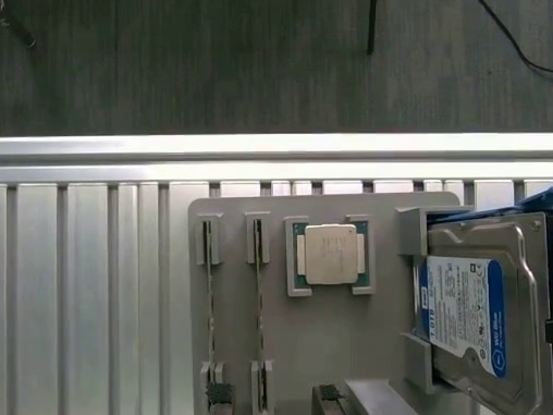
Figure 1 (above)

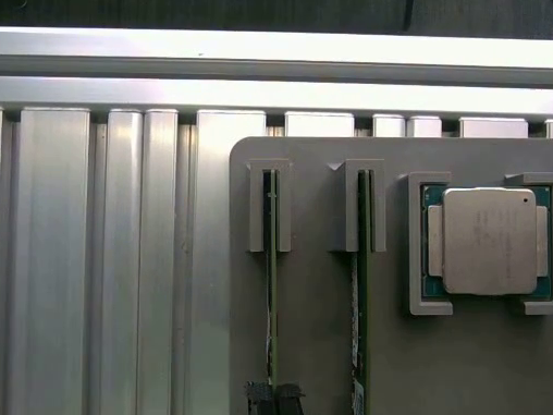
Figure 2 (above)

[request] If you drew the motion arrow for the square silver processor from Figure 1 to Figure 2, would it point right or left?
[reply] Right
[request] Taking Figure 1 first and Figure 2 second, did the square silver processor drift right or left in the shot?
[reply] Right
